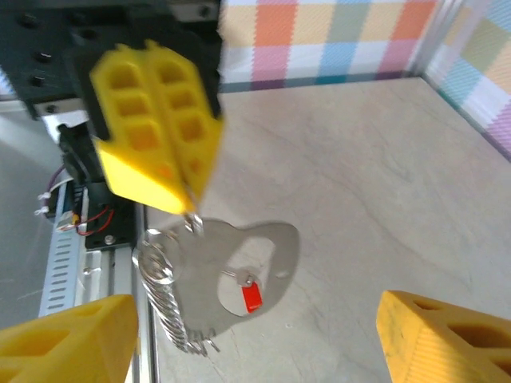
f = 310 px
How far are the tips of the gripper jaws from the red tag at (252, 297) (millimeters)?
approx. 339 mm

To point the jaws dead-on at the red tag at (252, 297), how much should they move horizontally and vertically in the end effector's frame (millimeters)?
2 mm to the left, 235 mm down

